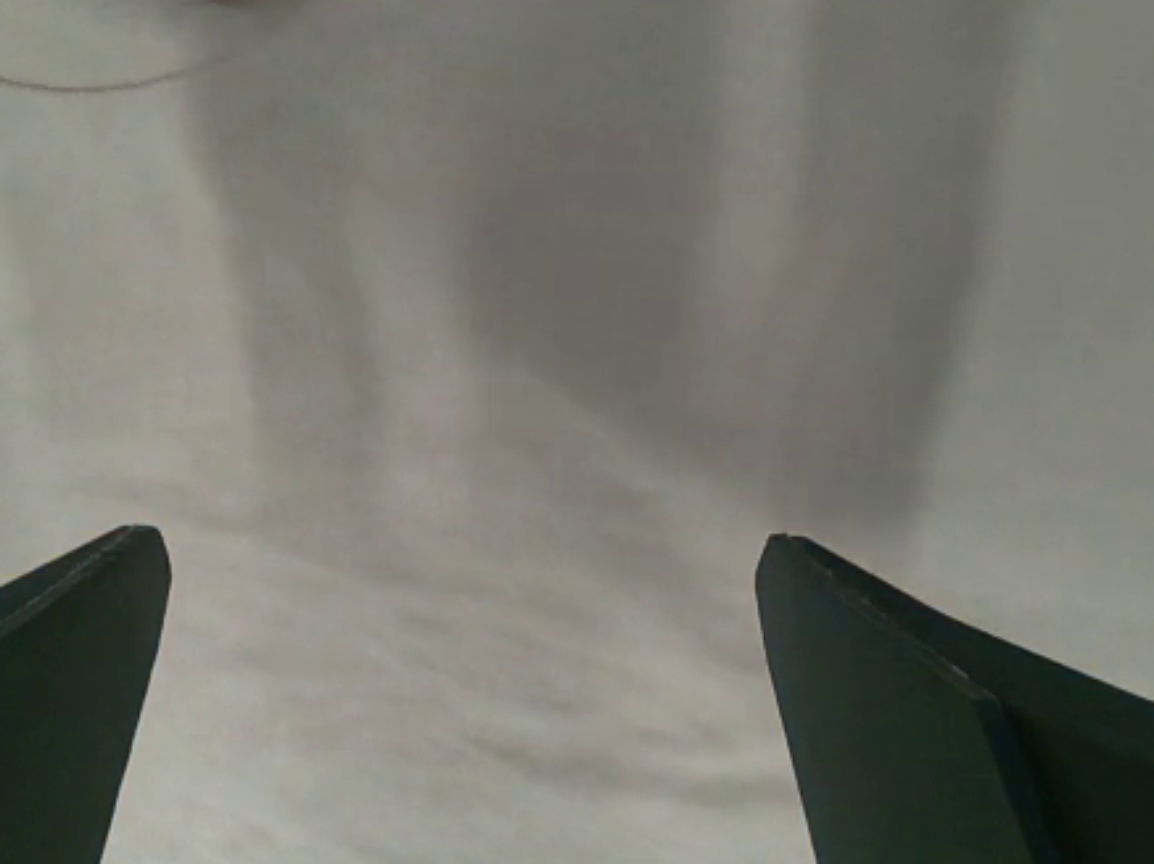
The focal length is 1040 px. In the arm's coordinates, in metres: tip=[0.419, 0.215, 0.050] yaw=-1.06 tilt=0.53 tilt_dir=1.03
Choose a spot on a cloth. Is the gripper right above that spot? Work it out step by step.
Cloth: pixel (474, 273)
Spot straight below the gripper: (507, 461)
Error right in the picture ≈ -0.006 m
Error up in the picture ≈ 0.032 m
Picture right, in the arm's axes = (cos(yaw), sin(yaw)) = (cos(-1.06), sin(-1.06)) = (0.489, -0.872)
Picture up, in the arm's axes = (-sin(yaw), cos(yaw)) = (0.872, 0.489)
Move = error right × picture right + error up × picture up = -0.006 × (0.489, -0.872) + 0.032 × (0.872, 0.489) = (0.025, 0.021) m
Target = tip + move = (0.419, 0.215) + (0.025, 0.021) = (0.444, 0.236) m
Distance to move = √(0.025² + 0.021²) = 0.033 m
Lined up (within 0.02 m)? 0.033 ≥ 0.02, so no
